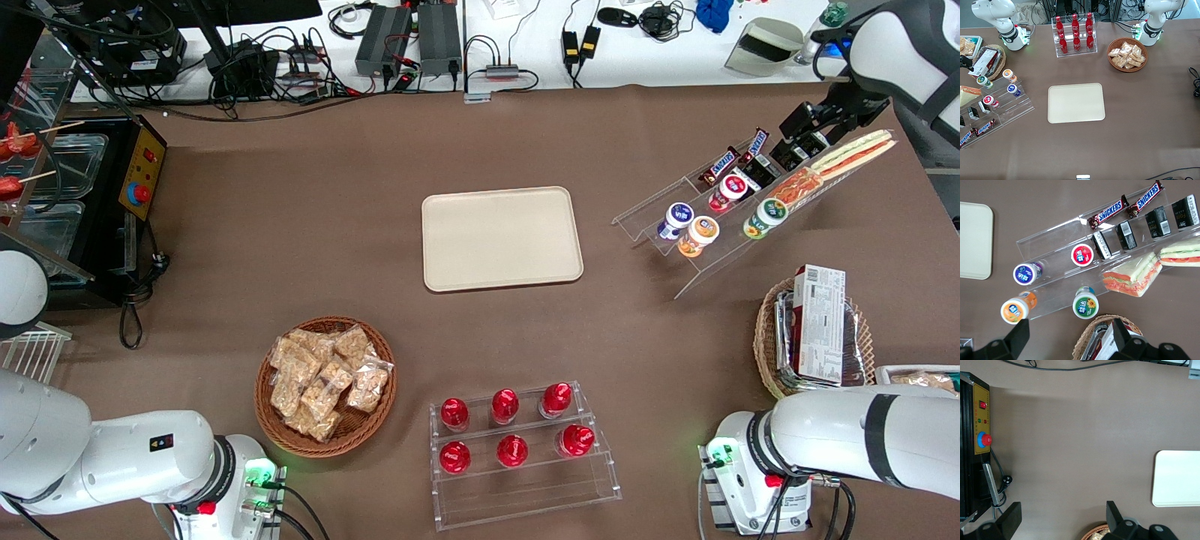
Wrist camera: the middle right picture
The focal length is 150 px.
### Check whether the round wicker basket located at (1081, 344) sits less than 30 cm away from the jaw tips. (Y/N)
N

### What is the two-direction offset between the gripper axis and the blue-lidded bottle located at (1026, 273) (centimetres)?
12.7 left; 2.0 up

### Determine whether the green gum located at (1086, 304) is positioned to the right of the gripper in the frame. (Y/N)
Y

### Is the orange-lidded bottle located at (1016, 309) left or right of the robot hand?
left

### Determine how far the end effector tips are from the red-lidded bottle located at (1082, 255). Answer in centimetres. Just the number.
21.5

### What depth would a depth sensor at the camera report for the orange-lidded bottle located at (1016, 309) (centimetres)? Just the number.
30.3

